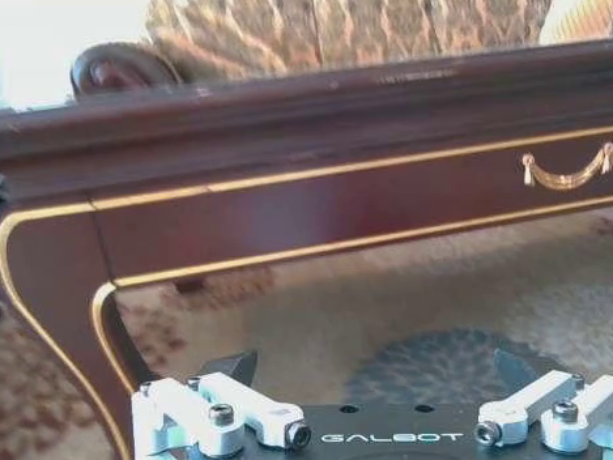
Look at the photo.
Along the camera's viewing axis, how much farther is pixel x=328, y=303 than pixel x=408, y=222?
[1] 1.99 meters
[2] 0.86 meters
[3] 0.57 meters
[4] 1.31 meters
=> [3] 0.57 meters
Along the camera's viewing axis, how much farther is pixel x=437, y=250 than pixel x=510, y=290?
[1] 0.08 meters
[2] 0.16 meters
[3] 0.05 meters
[4] 0.29 meters
=> [4] 0.29 meters
Tell me how far into the scene pixel x=135, y=147 sits, measured from the camera.
[1] 0.25 meters
[2] 0.55 meters
=> [2] 0.55 meters
